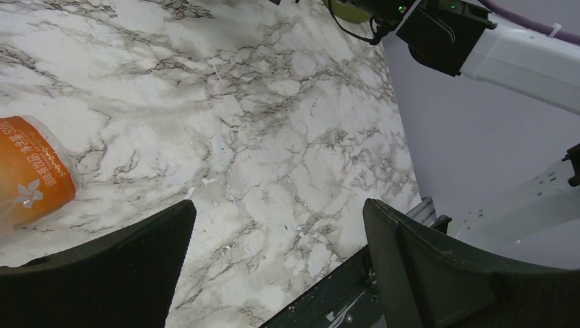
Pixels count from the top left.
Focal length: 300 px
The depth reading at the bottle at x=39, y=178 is 169 mm.
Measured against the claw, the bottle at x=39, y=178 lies left.
